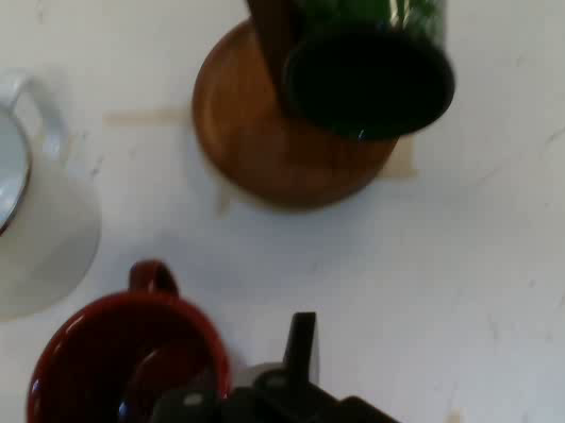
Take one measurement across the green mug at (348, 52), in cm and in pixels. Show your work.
Real span ≈ 7.6 cm
Endpoints: (292, 52), (444, 52)
Span in pixels = 444 - 292 = 152 px
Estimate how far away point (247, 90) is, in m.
0.450
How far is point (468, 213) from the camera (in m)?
0.419
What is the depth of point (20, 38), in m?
0.507
